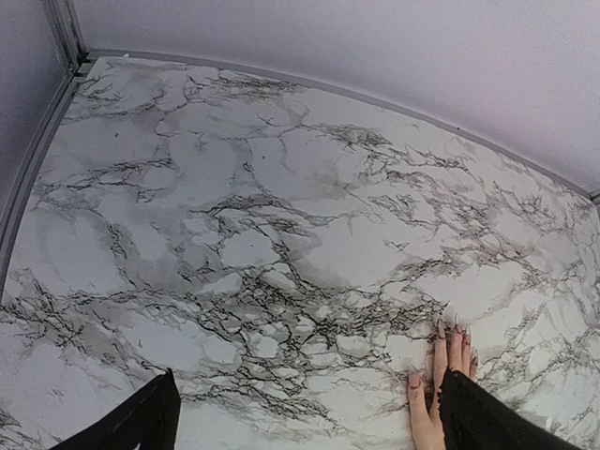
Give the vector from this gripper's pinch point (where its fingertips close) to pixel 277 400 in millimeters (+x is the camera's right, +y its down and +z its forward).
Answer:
(-29, 110, 181)

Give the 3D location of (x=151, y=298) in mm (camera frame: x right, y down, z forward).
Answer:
(-148, 65, 274)

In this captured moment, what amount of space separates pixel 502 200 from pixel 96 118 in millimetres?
605

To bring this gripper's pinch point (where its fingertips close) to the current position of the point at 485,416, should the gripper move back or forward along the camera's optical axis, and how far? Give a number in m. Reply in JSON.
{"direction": "back", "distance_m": 0.026}

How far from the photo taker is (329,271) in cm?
33.2

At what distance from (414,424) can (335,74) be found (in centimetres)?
46.6

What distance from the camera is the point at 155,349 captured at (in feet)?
0.851

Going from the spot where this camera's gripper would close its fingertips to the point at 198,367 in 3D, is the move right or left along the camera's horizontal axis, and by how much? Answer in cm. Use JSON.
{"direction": "left", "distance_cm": 10.1}

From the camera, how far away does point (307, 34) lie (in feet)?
1.198

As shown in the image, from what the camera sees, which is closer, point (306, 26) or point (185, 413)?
point (185, 413)

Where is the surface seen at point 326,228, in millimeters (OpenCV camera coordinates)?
(23, -3, 347)

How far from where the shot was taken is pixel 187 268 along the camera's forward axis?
293 mm

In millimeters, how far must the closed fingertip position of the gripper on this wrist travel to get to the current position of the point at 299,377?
214

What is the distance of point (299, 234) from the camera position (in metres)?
0.336

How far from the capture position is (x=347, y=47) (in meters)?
0.382

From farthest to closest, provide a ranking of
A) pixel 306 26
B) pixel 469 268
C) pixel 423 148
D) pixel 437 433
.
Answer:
pixel 423 148, pixel 469 268, pixel 306 26, pixel 437 433

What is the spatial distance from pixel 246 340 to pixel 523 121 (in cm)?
57.0

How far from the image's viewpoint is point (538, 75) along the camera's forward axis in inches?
14.05

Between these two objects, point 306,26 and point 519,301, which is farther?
point 519,301

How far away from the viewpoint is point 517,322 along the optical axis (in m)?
0.383

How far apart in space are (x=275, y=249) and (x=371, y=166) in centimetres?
16.9

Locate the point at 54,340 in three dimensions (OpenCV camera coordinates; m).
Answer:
(-0.246, 0.108, 0.230)

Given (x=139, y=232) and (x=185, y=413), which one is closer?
(x=185, y=413)

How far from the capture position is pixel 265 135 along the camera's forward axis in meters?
0.366

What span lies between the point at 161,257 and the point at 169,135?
0.144 meters

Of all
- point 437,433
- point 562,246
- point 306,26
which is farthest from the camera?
point 562,246

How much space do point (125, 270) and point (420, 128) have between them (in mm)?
437
